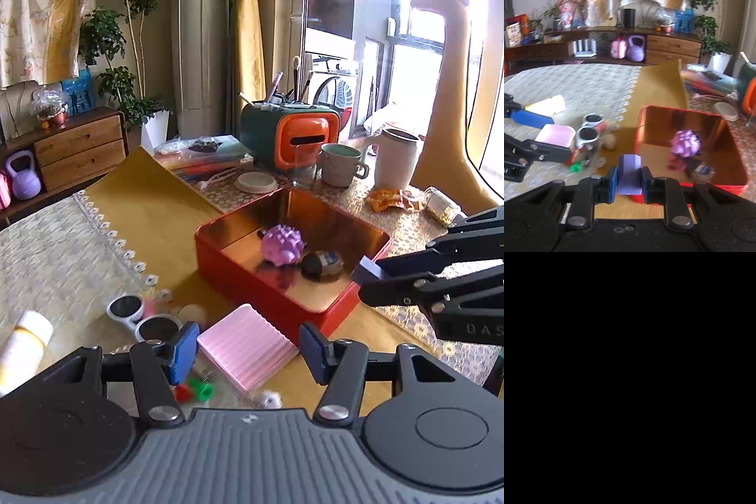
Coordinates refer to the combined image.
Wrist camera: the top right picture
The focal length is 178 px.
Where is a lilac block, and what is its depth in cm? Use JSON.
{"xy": [629, 176], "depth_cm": 13.6}
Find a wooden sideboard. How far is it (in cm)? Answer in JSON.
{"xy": [672, 47], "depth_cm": 147.2}
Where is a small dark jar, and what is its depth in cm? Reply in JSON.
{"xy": [701, 168], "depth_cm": 28.1}
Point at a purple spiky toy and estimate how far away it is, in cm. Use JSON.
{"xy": [685, 144], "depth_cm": 29.4}
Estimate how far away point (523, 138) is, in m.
0.354
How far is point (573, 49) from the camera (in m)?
1.759
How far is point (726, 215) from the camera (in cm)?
5.5
